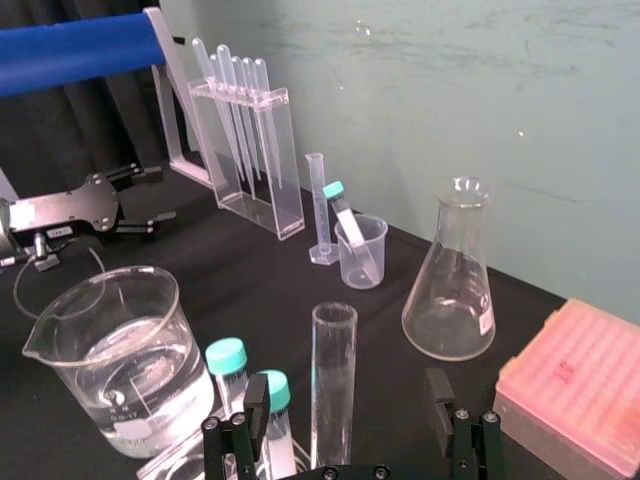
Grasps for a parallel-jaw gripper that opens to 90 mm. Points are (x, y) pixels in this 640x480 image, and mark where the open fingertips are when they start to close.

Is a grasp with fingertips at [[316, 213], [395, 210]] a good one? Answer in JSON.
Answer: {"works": true}

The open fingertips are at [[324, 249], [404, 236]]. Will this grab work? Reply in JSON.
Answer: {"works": true}

